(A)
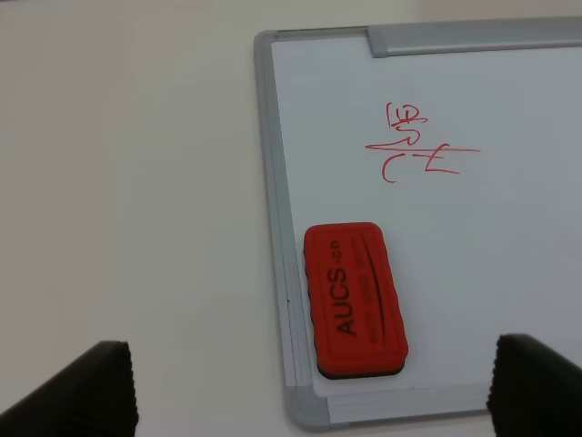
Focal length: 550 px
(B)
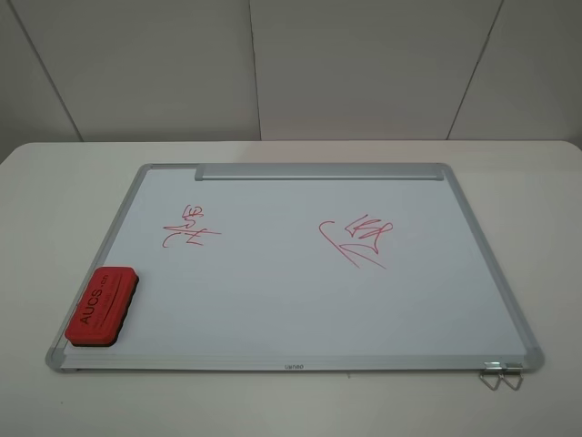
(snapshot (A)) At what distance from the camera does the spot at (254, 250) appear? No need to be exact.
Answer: Roughly 42 centimetres from the viewpoint.
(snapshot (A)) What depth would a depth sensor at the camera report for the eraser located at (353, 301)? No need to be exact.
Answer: Its depth is about 37 centimetres.
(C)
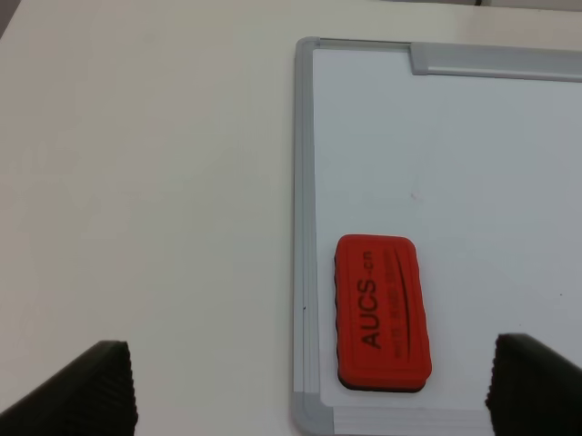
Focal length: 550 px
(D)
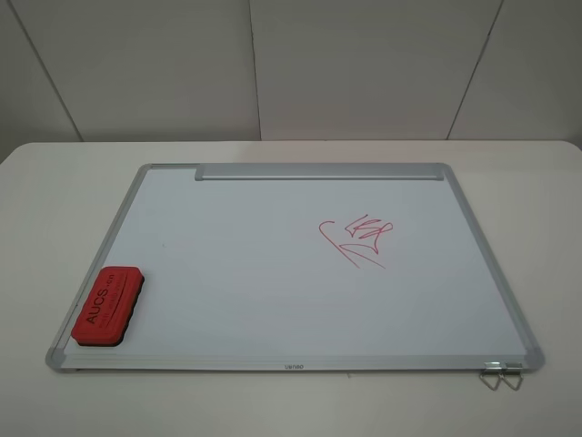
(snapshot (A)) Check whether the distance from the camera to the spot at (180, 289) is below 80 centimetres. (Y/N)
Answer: Y
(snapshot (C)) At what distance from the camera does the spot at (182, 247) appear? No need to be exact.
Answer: It's roughly 42 centimetres from the lens.
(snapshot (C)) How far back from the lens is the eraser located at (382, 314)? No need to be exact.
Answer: The eraser located at (382, 314) sits about 37 centimetres away.
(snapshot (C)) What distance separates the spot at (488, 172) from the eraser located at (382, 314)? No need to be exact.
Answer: 19 centimetres
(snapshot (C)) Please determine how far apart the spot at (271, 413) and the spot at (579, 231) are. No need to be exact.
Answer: I get 29 centimetres.
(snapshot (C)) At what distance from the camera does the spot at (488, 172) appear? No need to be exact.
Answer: It's 48 centimetres away.
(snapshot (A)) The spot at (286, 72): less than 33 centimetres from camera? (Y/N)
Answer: N
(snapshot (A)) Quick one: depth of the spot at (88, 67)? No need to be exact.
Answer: I'd say 55 centimetres.
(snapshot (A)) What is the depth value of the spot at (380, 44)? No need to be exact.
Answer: The spot at (380, 44) sits about 57 centimetres away.
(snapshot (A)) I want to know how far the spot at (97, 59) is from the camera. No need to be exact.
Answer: 56 centimetres, roughly.
